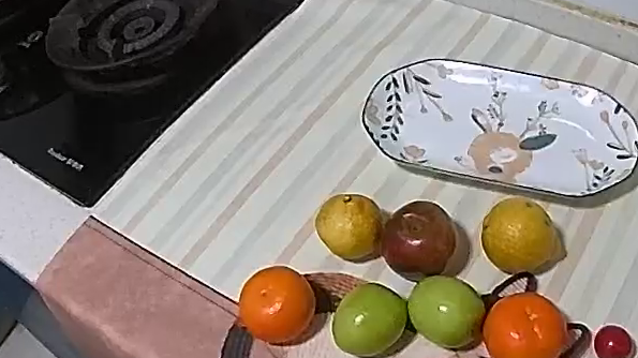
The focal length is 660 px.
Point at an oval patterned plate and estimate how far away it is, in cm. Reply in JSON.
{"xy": [504, 129], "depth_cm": 66.0}
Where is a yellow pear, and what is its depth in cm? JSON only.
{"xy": [351, 228], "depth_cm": 55.5}
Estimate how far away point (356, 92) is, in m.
0.709
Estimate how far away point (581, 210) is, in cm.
60.6
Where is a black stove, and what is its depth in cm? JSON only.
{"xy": [86, 62], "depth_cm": 73.3}
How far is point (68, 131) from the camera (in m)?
0.705
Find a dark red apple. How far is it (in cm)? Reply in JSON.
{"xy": [420, 241], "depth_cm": 53.6}
